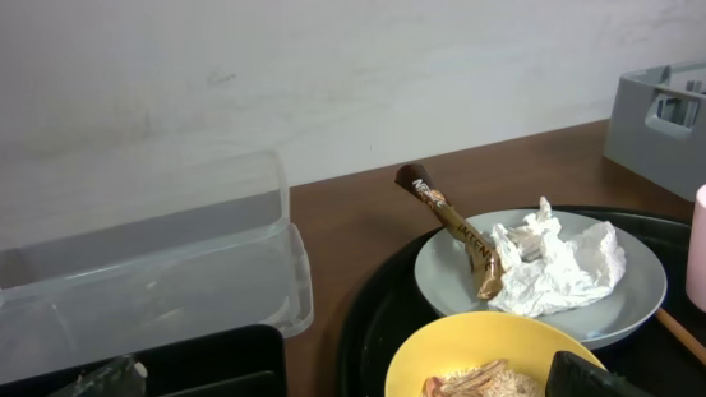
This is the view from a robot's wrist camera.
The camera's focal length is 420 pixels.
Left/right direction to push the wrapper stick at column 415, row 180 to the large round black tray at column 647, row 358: right.
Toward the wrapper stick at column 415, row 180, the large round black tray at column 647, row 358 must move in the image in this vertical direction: up.
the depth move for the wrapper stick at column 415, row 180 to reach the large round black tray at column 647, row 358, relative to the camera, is closer
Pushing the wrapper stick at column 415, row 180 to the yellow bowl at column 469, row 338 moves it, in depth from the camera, closer
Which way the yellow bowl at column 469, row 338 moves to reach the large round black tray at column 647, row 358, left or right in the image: right.
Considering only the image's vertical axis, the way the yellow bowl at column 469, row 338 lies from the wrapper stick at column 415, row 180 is down.
